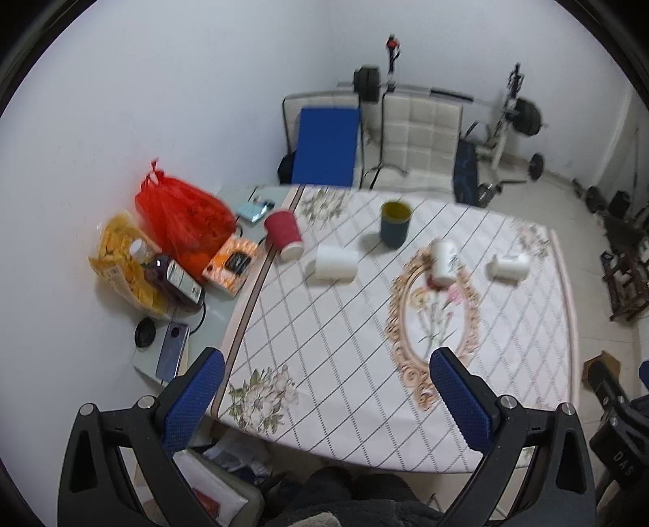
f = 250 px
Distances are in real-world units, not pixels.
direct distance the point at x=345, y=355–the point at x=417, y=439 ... 0.229 meters
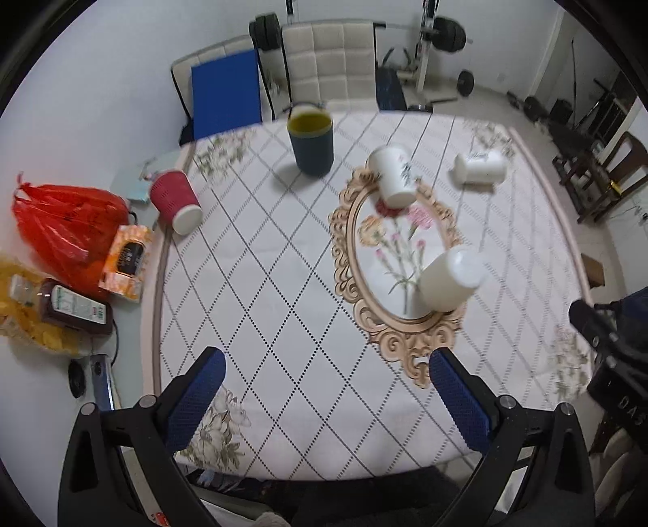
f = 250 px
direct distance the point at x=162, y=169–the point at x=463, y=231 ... 0.679 meters
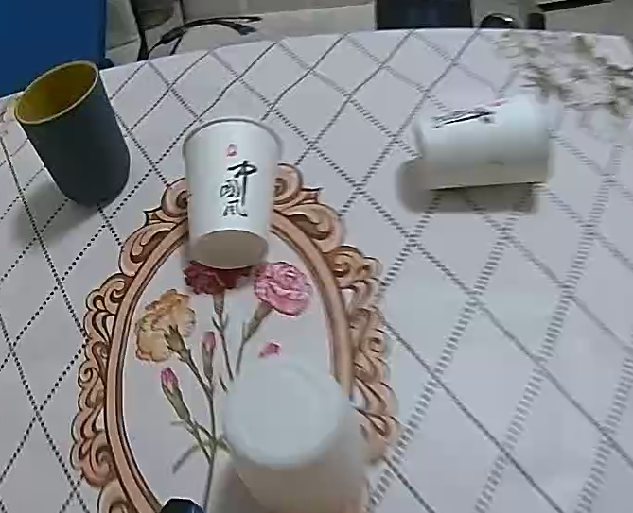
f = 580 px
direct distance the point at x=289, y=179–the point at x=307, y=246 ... 0.068 meters
